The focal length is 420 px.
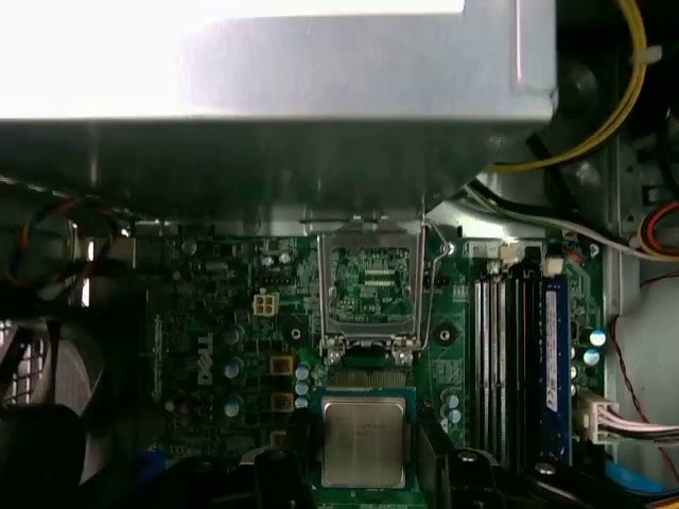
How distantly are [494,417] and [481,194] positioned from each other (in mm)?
110

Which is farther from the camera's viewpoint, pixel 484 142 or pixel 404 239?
pixel 404 239

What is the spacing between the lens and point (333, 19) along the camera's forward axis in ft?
0.241

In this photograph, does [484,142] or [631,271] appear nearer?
[484,142]

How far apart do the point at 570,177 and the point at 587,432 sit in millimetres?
128

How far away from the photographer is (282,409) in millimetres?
205

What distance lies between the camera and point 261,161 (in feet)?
0.340

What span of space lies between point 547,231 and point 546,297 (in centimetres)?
4.1

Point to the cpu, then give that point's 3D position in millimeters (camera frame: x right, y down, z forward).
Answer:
(363, 443), at (8, 66, 149)

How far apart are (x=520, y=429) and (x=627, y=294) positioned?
9.0cm

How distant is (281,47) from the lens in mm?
74

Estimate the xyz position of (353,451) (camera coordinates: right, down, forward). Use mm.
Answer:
(5, 68, 149)

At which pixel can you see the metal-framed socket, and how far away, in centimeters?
(370, 284), 21.2 centimeters

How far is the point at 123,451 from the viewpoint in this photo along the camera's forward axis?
159 millimetres

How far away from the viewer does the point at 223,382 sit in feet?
0.698

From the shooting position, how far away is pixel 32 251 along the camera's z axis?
0.147m

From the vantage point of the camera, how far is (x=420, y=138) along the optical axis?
84mm

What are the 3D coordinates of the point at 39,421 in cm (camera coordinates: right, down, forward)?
(-8.3, 4.5, 11.4)

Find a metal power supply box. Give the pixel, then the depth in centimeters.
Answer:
(319, 95), 7.3 centimeters

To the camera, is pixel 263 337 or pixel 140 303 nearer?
pixel 140 303
